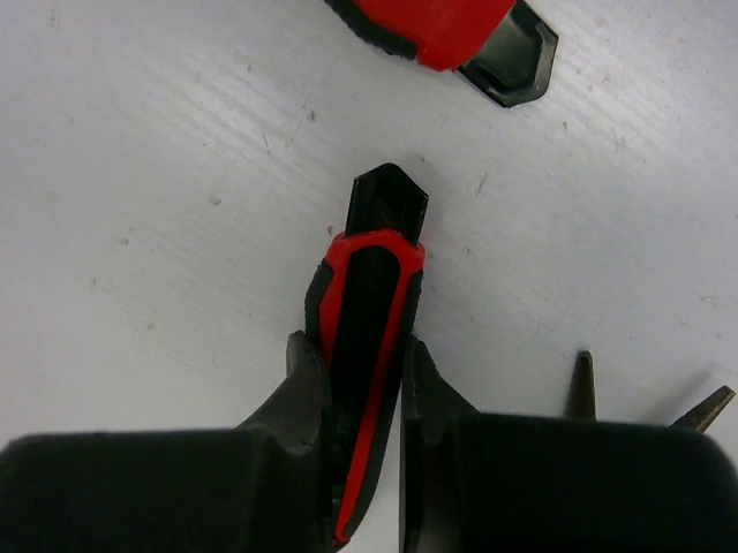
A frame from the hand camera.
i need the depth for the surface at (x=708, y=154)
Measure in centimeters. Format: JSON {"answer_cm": 11.8}
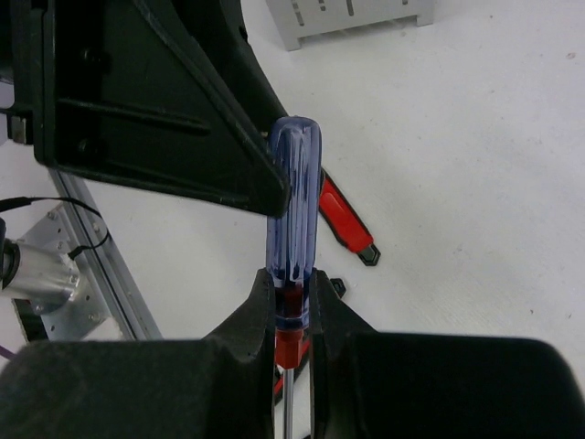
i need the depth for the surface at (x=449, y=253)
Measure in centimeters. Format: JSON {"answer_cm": 34.8}
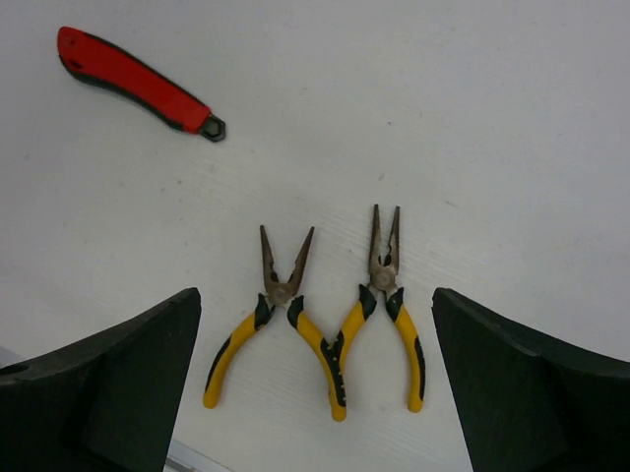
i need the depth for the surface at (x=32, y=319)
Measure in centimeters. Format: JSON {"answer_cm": 31.4}
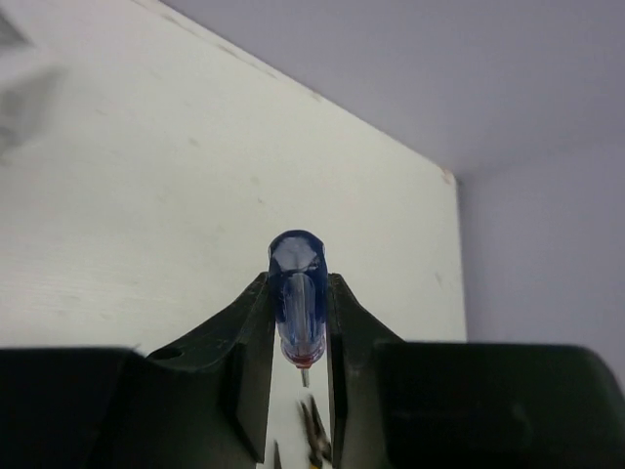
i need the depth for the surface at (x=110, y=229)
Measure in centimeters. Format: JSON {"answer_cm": 36.6}
